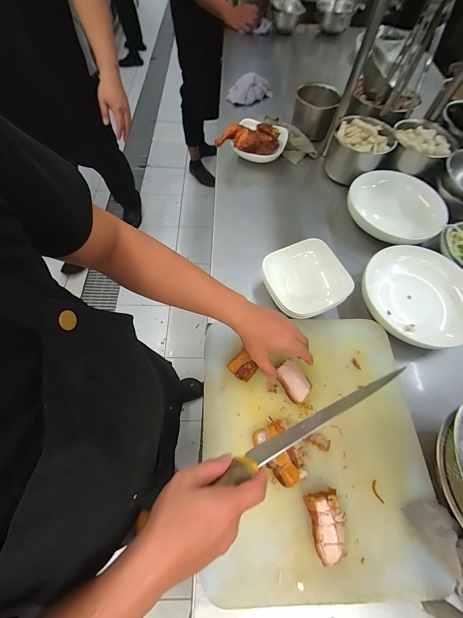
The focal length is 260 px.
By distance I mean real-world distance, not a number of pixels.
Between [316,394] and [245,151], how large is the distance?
633 millimetres

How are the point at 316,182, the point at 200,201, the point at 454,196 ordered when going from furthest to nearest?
the point at 200,201 > the point at 316,182 > the point at 454,196

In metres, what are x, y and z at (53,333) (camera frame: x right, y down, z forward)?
(-0.131, 0.018, 0.191)

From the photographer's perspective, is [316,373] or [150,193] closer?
[316,373]

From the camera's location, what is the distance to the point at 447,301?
516mm

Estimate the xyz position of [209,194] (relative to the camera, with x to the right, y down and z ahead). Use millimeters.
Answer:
(-146, -770, 1744)

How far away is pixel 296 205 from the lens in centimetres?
69.4

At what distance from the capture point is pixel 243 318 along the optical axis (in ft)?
1.26

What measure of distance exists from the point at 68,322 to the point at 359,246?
64.1 cm

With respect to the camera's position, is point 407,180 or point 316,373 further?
point 407,180

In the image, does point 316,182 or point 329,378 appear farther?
point 316,182

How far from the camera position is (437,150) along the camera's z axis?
0.67 metres

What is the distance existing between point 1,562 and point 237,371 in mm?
316

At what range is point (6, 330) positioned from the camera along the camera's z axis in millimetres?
160

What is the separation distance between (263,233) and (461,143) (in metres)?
0.57

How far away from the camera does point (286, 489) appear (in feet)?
1.25

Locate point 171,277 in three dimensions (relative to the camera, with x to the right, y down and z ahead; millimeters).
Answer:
(-83, -43, 362)

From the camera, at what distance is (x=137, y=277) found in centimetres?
35.8

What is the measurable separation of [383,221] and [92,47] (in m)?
0.98

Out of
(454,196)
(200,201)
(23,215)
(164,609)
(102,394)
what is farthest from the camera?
(200,201)

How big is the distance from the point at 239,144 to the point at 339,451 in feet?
2.39

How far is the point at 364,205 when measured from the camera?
0.70 metres

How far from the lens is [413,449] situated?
1.332ft
